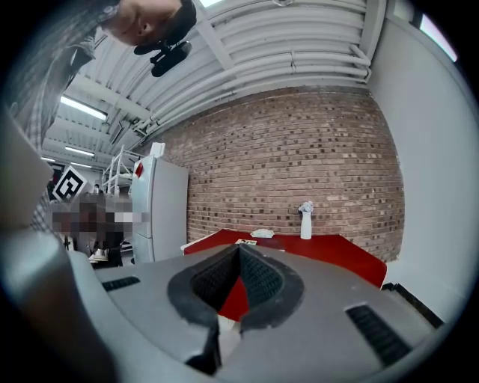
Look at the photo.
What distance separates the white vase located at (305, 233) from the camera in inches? About 33.3 inches
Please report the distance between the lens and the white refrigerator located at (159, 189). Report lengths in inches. About 40.9 inches
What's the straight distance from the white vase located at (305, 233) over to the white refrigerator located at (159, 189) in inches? About 57.4 inches
